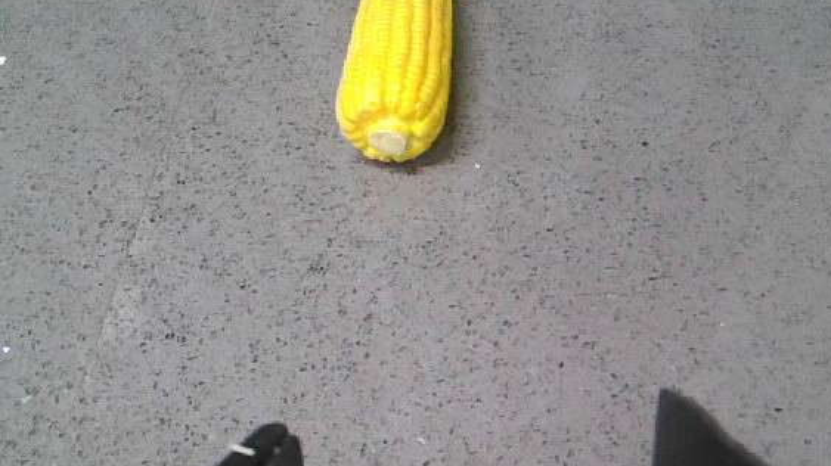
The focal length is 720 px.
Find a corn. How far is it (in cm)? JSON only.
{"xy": [394, 80], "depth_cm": 32.3}
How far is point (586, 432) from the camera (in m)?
0.27
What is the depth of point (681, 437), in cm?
10.2
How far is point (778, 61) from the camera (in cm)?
39.4
